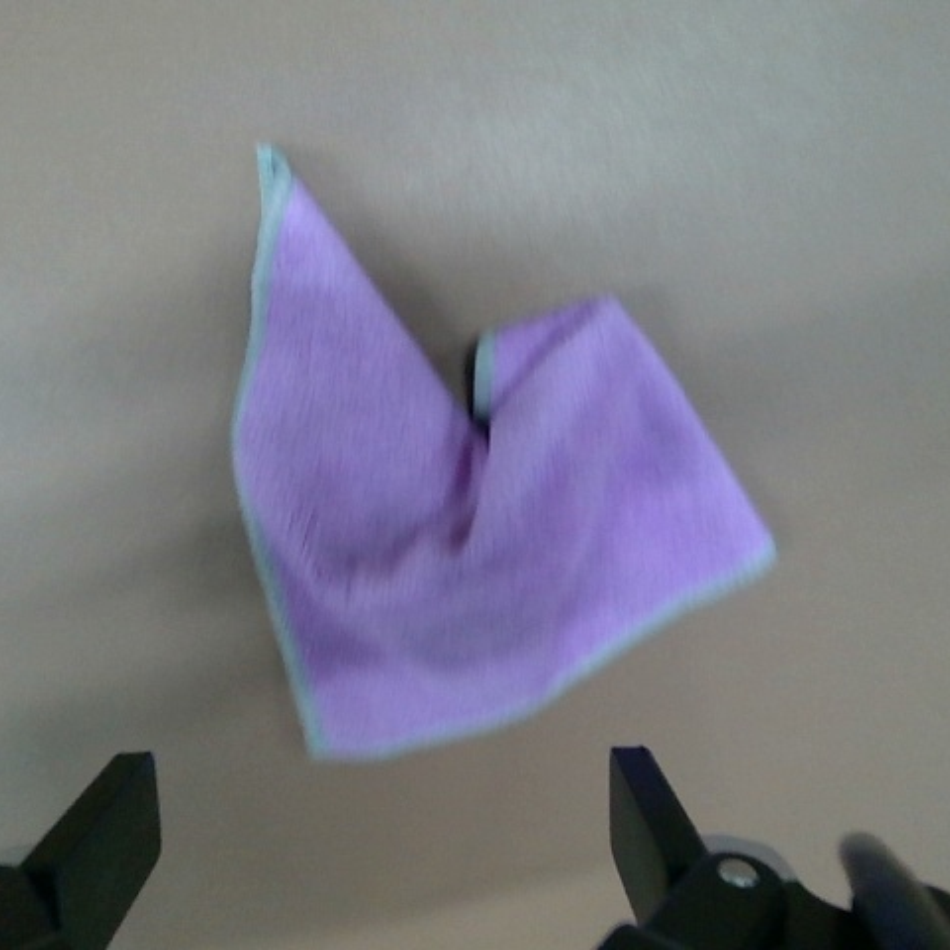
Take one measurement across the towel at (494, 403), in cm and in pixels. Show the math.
Real size: about 15.1 cm
Endpoints: (236, 477), (657, 358)
Size in the image = sqrt((657 - 236)^2 + (477 - 358)^2) = 437 px
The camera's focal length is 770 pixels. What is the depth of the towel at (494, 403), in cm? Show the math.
Depth = focal length * real size / size in the image = 770 * 15.1 / 437 = 26.6 cm
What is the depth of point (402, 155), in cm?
24.2
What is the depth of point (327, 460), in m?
0.27
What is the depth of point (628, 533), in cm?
27.5
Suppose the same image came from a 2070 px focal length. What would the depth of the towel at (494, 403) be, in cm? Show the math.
Depth = focal length * real size / size in the image = 2070 * 15.1 / 437 = 71.5 cm
